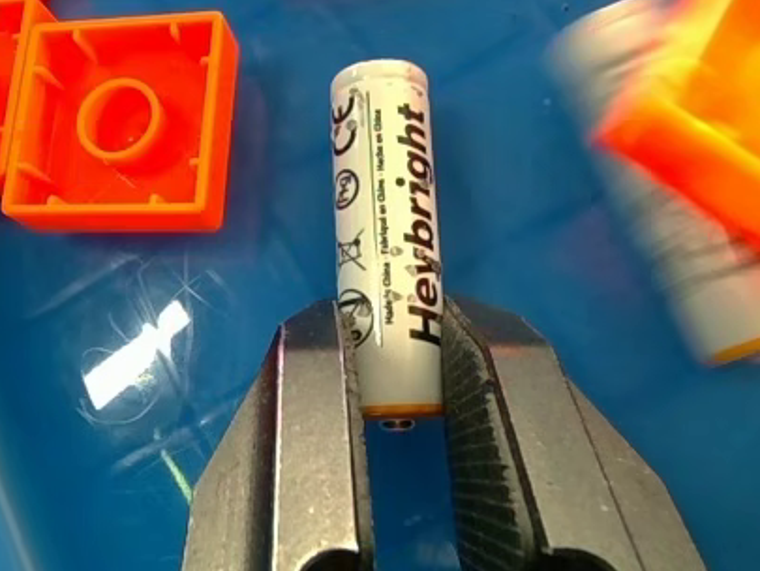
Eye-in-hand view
To grasp the white battery near (385, 222), what opening width is needed (m)? Number only.
Answer: 0.014
